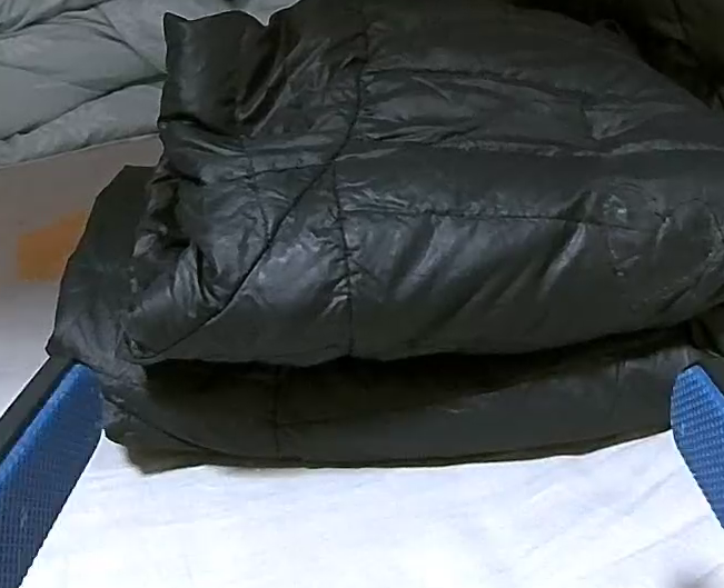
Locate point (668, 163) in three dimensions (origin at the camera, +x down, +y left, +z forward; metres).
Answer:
(-0.043, -0.108, 0.221)

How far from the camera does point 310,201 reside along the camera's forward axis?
21.2 centimetres

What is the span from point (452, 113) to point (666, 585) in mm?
179

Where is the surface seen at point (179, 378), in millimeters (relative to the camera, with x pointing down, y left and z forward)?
(32, 66, 241)

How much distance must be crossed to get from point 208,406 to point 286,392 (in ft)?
0.10

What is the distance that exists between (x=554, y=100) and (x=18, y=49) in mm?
616

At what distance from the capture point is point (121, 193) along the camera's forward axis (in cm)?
31.9

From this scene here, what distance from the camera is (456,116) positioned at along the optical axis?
24.2 cm

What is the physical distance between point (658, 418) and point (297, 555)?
138mm

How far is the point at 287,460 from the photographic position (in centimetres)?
25.8

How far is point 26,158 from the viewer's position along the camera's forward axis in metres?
0.63

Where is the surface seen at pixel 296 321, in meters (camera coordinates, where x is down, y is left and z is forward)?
(0.009, 0.020, 0.205)

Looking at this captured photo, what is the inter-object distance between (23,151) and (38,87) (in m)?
0.07

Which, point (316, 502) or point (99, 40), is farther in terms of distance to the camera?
point (99, 40)

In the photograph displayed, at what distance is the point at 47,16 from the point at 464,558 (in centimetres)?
68.5

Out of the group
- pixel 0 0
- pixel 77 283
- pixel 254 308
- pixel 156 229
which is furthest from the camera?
pixel 0 0

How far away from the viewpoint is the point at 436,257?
20.4cm

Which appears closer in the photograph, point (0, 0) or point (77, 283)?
point (77, 283)

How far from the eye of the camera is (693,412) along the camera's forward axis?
10.9 centimetres

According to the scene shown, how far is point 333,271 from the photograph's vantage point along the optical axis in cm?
20.2

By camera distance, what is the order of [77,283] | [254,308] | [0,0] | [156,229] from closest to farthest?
[254,308], [156,229], [77,283], [0,0]

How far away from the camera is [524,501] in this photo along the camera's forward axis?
226 mm

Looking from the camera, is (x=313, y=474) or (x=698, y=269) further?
(x=313, y=474)
